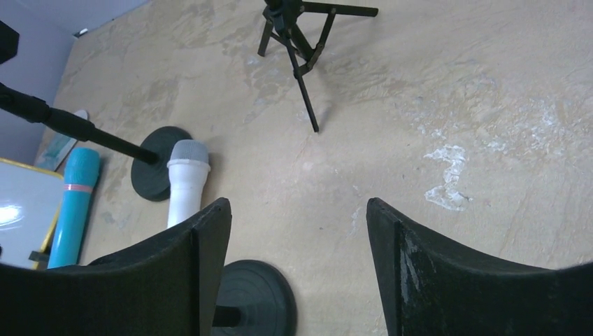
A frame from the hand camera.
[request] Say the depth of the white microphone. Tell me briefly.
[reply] 35 cm, roughly.
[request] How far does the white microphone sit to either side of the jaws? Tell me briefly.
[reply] Should be 13 cm left.
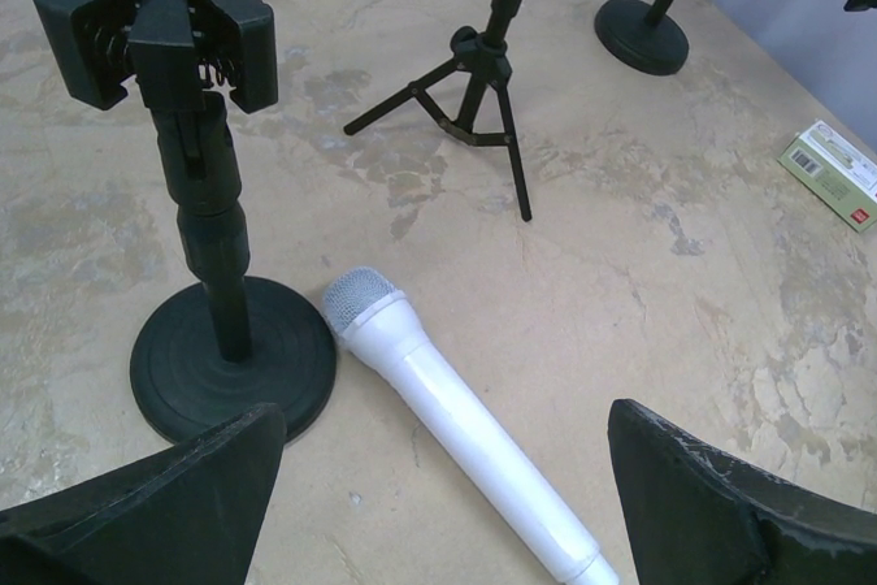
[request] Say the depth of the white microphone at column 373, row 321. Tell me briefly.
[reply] 31 cm, roughly.
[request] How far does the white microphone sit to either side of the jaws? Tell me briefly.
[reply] Should be 5 cm left.
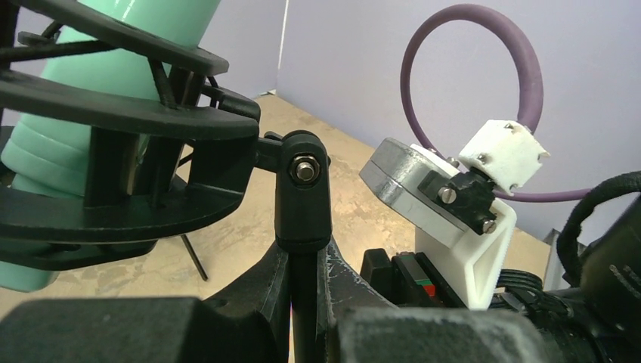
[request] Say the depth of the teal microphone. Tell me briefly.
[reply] 9 cm, roughly.
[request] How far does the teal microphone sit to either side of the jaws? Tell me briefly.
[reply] Should be 7 cm left.
